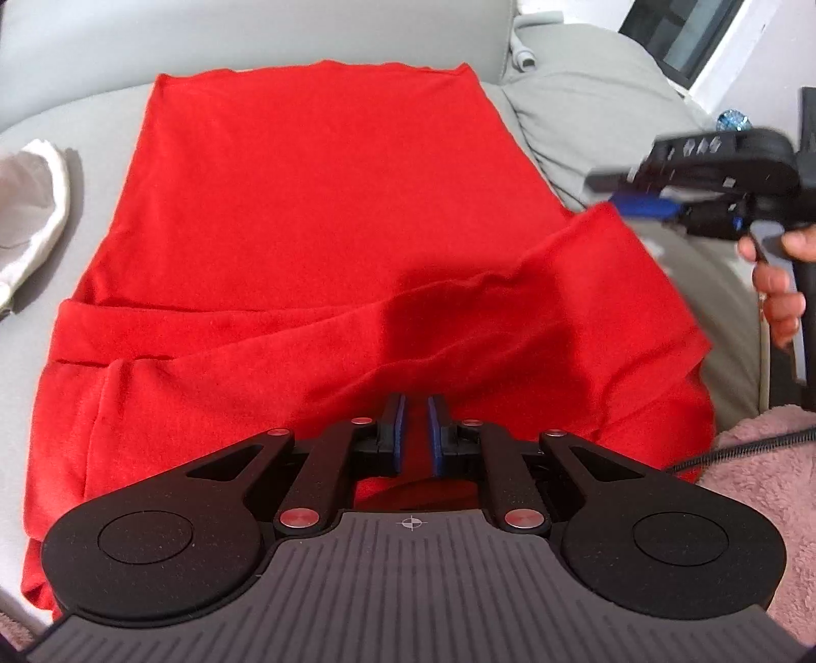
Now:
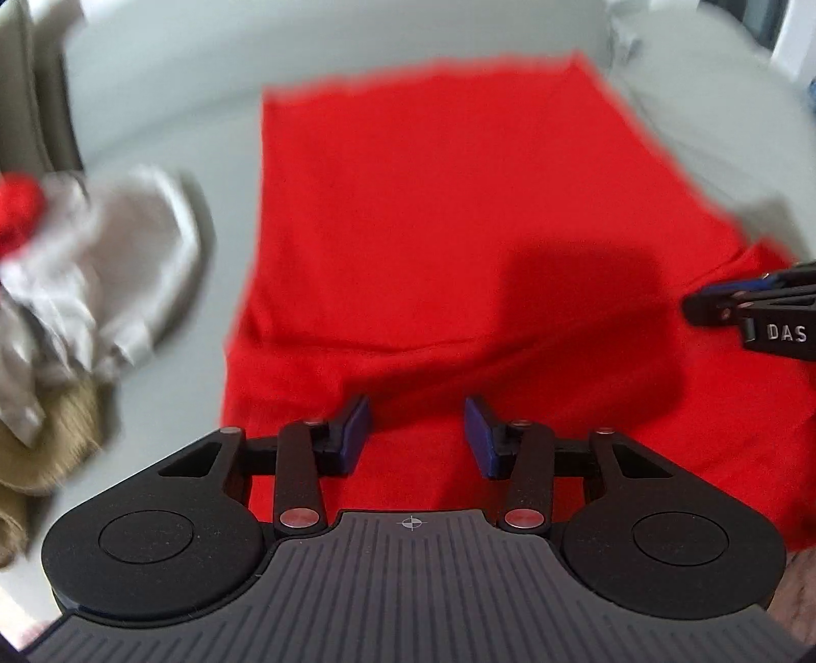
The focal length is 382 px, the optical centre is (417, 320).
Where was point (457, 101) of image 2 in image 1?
[329, 99]
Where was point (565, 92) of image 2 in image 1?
[441, 99]
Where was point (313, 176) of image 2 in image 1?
[175, 158]
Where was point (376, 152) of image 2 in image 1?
[236, 140]
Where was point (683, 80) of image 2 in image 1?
[568, 99]
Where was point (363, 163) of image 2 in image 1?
[221, 149]
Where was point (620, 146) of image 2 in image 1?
[479, 153]
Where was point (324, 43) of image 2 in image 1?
[225, 31]
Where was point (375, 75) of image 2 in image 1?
[264, 67]
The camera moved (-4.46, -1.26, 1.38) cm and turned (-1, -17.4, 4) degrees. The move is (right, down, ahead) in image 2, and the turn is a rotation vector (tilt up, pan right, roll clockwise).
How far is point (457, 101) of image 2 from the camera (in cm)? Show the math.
In image 1: (329, 99)
Lens distortion: too large to triangulate
Depth ≈ 35.3 cm
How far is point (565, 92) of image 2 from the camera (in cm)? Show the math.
In image 1: (441, 99)
Lens distortion: too large to triangulate
Depth ≈ 36.4 cm
